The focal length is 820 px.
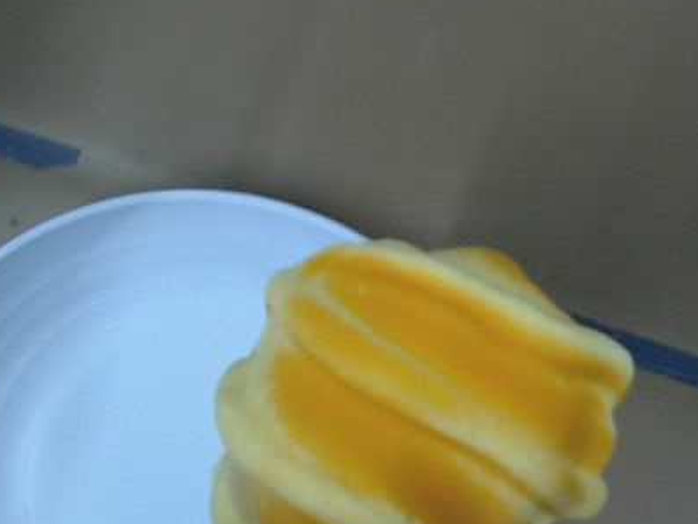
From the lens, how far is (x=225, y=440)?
15.1 cm

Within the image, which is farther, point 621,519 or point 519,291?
point 621,519

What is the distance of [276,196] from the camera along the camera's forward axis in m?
0.27

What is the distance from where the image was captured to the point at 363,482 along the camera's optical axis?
5.74 inches

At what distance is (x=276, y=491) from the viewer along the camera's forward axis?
0.14 meters

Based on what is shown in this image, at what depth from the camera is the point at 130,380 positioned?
0.847 ft

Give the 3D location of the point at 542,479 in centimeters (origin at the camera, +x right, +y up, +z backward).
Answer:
(3.5, -4.0, -14.9)

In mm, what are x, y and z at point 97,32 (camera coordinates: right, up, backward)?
(-80, 73, -259)

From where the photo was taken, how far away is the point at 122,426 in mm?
258

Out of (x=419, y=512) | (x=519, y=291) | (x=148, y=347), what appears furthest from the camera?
(x=148, y=347)

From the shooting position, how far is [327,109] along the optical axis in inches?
10.45

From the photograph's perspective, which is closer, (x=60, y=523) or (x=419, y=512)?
(x=419, y=512)

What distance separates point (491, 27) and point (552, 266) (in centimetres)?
7.9

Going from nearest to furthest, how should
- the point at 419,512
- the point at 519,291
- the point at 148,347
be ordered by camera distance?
1. the point at 419,512
2. the point at 519,291
3. the point at 148,347

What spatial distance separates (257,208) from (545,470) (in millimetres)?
123

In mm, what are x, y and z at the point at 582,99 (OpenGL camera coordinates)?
(74, 52, -271)

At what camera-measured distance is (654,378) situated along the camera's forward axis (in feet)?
0.91

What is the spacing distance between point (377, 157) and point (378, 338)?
11.4 centimetres

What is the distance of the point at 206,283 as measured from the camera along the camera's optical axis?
25.7 centimetres

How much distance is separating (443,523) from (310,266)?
0.06 metres

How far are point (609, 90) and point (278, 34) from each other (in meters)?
0.11

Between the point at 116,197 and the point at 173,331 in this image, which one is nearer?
the point at 116,197

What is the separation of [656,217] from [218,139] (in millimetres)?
144
